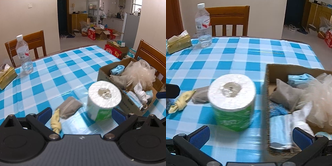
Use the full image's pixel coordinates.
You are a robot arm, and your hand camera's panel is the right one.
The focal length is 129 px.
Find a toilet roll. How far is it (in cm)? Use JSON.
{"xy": [232, 100], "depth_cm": 23.9}
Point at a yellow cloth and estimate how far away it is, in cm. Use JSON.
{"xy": [181, 101], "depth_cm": 32.7}
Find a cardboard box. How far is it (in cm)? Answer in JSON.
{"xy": [268, 110], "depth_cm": 25.6}
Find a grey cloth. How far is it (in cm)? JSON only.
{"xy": [200, 95], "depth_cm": 34.9}
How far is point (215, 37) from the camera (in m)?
0.643
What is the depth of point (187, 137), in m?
0.090
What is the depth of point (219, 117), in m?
0.257
